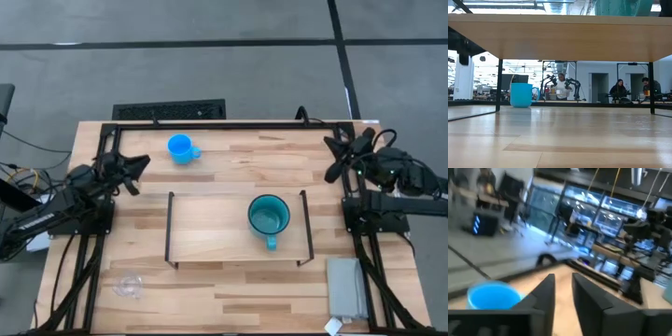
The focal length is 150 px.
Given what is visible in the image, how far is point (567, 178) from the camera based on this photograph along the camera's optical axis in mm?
4941

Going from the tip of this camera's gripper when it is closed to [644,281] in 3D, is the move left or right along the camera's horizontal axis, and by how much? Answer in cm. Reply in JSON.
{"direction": "right", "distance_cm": 26.3}

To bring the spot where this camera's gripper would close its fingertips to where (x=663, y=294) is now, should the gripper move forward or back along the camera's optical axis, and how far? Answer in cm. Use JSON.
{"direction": "forward", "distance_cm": 27.4}

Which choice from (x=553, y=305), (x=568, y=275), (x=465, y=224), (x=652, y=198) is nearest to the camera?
(x=553, y=305)

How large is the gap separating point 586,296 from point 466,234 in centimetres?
367.3

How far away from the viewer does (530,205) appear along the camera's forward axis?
5.427m

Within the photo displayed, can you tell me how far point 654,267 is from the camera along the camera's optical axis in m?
0.703

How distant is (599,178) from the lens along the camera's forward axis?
15.225 ft

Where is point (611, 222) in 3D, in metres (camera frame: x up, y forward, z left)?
(0.883, 4.629, -1.511)

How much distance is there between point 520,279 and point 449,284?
148.1 cm

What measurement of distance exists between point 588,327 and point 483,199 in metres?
3.599

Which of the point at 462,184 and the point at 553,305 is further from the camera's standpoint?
the point at 462,184

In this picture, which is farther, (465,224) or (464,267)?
(465,224)

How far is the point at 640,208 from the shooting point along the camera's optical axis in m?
4.345

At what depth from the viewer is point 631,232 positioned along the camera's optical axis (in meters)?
0.575

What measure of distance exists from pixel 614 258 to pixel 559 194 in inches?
146.17

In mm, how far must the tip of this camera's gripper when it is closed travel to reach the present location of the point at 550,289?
33

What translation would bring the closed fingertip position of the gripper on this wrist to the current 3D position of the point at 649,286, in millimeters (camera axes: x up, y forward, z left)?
(-79, 336, -251)

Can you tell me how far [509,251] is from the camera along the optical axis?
3.104 m

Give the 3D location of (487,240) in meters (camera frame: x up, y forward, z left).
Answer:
(0.264, 3.234, 1.600)

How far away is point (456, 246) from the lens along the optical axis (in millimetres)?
2399

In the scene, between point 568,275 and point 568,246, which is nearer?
point 568,275

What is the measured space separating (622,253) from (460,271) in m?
2.149

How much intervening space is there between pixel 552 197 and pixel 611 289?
4.847 m

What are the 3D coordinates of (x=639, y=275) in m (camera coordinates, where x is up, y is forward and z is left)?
(-0.104, 0.685, -0.345)

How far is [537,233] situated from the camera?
5460 millimetres

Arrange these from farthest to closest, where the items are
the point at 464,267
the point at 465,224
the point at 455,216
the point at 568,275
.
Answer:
the point at 465,224, the point at 455,216, the point at 464,267, the point at 568,275
